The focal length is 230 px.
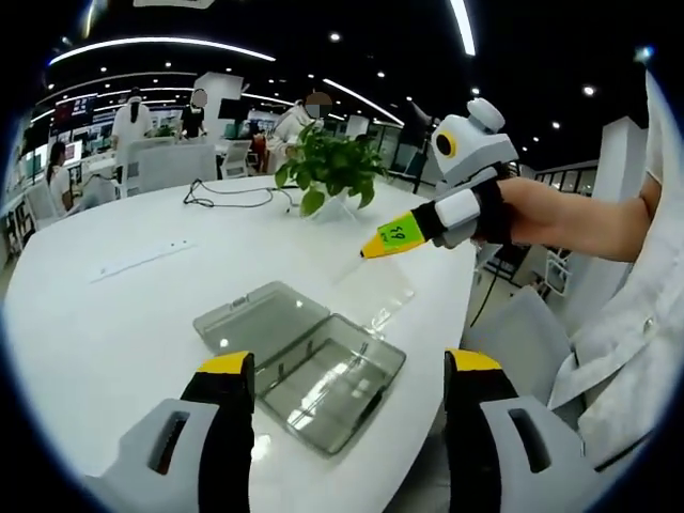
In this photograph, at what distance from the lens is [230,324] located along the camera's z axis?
0.261 meters

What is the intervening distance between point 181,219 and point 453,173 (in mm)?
683

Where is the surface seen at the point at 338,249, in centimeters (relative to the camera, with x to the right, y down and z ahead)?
(-2.2, -1.5, 57.6)

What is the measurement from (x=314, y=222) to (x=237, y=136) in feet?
10.963

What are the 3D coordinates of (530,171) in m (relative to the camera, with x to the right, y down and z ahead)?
(4.414, -2.017, 3.790)

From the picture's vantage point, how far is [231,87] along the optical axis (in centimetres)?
352.1

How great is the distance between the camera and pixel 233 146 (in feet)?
7.551

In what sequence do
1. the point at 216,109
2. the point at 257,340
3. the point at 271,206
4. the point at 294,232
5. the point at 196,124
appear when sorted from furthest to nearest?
the point at 216,109, the point at 196,124, the point at 271,206, the point at 294,232, the point at 257,340

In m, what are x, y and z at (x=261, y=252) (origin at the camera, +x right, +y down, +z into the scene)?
(-0.191, -0.006, 0.478)

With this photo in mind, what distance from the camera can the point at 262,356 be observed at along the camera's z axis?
9.09 inches

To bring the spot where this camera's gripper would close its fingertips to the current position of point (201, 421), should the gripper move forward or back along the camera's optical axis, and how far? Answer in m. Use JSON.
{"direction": "back", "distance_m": 0.070}

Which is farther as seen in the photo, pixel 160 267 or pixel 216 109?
pixel 216 109

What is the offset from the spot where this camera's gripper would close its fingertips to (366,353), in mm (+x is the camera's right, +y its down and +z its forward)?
(22, 75, 172)

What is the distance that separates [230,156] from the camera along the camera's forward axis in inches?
91.48

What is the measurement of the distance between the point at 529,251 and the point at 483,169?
2.821 meters

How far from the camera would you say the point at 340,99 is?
14.546 feet

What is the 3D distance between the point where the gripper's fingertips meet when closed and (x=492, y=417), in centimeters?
8.0

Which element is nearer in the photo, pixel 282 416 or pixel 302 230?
pixel 282 416

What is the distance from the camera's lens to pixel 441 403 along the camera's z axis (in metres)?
0.238

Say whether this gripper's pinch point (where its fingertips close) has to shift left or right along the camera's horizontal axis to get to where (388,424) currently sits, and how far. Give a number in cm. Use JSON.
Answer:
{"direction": "right", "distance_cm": 4.5}

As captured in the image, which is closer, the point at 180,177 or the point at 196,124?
the point at 180,177

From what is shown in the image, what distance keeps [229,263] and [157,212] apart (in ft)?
1.409

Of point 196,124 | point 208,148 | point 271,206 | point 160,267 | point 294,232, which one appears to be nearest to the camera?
point 160,267

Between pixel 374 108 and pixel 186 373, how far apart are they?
5.789m

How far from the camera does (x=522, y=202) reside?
0.148 m

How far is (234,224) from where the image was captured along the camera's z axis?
1.878 ft

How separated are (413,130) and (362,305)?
2.063 metres
